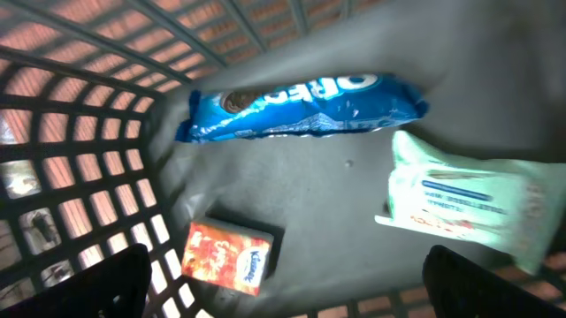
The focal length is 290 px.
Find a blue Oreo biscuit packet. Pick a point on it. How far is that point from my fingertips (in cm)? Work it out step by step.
Where the fingertips would meet: at (282, 261), depth ~ 9.5 cm
Blue Oreo biscuit packet: at (327, 106), depth ~ 21.9 cm
Forward = object depth - fingertip depth = 21.9 - 9.5 = 12.4 cm
Right of the fingertips ~ 3.3 cm
Down from the fingertips ~ -7.4 cm
Distance = sqrt(forward**2 + right**2 + down**2) = sqrt(12.4**2 + 3.3**2 + (-7.4)**2) = 14.8 cm
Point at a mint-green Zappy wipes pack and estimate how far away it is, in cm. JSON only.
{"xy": [490, 202], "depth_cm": 20.8}
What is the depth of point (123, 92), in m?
0.223
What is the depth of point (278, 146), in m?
0.267
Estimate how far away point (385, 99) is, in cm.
21.3
